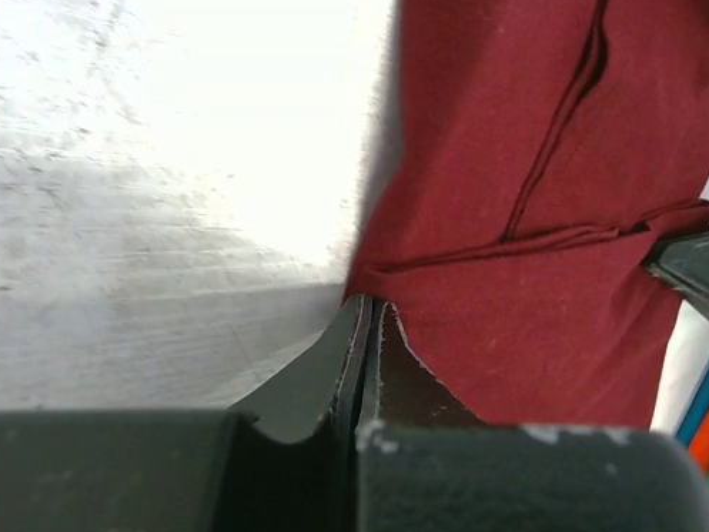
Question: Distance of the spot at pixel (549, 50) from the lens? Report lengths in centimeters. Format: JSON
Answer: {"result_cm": 17.0}

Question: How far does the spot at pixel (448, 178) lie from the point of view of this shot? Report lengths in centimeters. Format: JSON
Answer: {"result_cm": 15.5}

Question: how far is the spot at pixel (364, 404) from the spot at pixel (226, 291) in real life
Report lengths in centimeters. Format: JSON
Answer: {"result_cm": 5.7}

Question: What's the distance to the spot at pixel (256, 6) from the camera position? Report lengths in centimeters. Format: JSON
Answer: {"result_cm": 10.6}

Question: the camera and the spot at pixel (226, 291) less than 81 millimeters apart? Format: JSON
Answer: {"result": false}

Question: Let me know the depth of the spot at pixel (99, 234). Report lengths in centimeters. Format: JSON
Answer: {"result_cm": 10.5}

